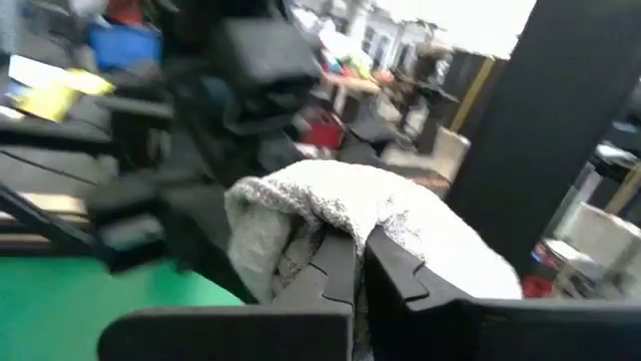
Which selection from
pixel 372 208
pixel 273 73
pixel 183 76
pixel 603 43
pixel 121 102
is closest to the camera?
pixel 372 208

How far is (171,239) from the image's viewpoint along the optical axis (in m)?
0.164

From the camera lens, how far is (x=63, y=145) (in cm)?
80.5

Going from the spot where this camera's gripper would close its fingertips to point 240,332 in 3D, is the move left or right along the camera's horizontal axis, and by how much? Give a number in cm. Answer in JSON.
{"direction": "left", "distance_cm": 1.9}

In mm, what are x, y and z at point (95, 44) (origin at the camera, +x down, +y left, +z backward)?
(-987, 1648, -2312)

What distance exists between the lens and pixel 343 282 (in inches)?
2.61

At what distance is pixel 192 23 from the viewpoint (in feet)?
0.628

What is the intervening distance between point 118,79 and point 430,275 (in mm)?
962

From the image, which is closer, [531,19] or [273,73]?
[273,73]

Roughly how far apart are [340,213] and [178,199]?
0.319 ft

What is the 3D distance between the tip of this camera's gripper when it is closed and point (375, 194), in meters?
0.017

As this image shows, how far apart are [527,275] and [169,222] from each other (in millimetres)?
2312

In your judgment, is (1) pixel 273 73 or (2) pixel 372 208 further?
(1) pixel 273 73

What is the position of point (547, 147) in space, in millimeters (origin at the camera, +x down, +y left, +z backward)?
(-166, -1095, -1579)

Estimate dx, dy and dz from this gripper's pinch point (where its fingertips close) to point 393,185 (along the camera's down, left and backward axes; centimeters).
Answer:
(-1.7, -1.3, -0.2)

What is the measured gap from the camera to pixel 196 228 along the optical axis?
0.156 meters

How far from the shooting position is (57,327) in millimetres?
412

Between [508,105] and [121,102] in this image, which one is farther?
[508,105]

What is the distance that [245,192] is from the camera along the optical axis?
112 mm

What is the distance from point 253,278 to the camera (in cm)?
11.4

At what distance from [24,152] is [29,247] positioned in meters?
0.393

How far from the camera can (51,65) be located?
103.1 centimetres

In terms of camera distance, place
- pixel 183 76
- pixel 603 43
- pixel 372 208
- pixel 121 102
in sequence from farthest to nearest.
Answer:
pixel 603 43 > pixel 121 102 > pixel 183 76 > pixel 372 208

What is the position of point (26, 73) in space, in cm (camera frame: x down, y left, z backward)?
(-33.8, 93.3, -100.6)

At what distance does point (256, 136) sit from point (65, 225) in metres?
0.498

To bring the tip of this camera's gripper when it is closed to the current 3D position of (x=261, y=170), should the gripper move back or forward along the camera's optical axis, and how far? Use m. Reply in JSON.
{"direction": "forward", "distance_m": 0.073}
